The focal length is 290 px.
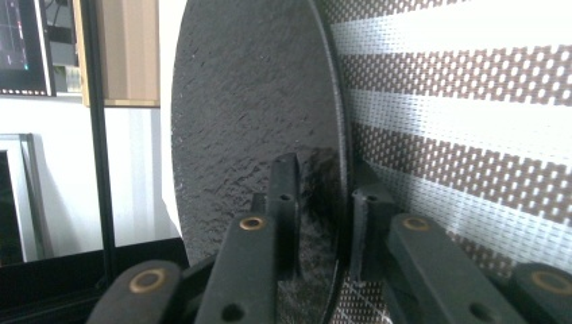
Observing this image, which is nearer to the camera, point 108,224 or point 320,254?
point 320,254

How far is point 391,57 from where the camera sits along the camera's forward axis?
88 mm

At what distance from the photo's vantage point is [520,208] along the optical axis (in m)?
0.064

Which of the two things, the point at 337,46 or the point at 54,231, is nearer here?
the point at 337,46

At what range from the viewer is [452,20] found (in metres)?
0.073

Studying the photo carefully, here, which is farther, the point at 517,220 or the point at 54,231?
the point at 54,231

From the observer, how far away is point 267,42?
0.113 meters

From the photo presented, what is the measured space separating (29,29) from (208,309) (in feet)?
6.151

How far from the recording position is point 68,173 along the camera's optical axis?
118.8cm

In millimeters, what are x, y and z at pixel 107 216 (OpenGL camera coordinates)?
(-657, -200, -1067)

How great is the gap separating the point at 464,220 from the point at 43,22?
6.200ft

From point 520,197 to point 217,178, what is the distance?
0.159 meters

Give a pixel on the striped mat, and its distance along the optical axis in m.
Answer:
(464, 135), 0.073 m

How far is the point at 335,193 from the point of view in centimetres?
7.8

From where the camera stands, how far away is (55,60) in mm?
1488

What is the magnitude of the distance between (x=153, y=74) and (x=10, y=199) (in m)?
0.725

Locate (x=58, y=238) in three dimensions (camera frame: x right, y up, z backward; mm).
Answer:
(-956, -320, -1218)

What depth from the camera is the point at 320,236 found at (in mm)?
85

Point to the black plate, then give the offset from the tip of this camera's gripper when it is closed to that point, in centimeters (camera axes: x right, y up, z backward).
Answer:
(256, 127), offset (-2.4, 2.4, -2.6)
